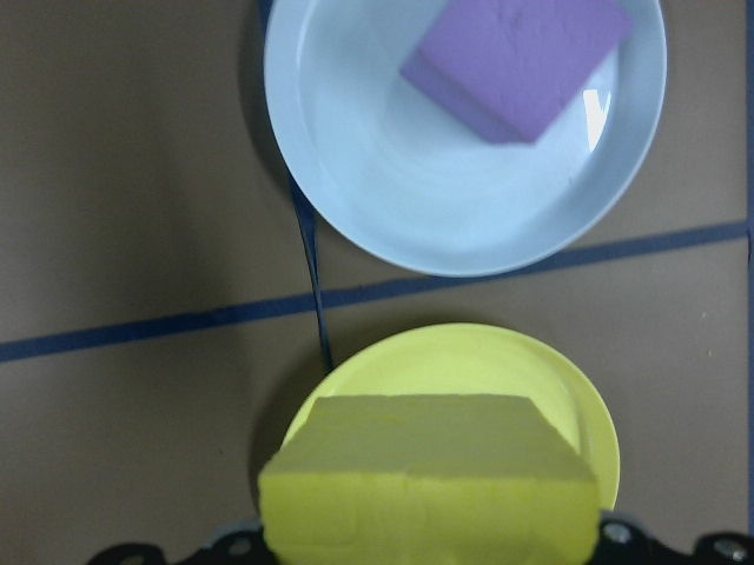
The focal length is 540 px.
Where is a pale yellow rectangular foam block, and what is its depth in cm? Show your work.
Position in the image: (428, 479)
Edges: (259, 480), (594, 480)
Span in pixels = 594 - 259 = 335 px
Real span ≈ 6.2 cm
Depth = focal length * real span / span in pixels = 540 * 6.2 / 335 = 10.0 cm
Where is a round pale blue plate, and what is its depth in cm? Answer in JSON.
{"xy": [438, 200], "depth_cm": 27.1}
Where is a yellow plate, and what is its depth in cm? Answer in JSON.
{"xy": [445, 358], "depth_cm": 28.9}
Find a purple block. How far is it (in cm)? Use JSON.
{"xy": [503, 64], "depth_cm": 19.8}
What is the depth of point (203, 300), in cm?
27.7
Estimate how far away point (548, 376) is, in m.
0.297
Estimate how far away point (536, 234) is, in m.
0.274
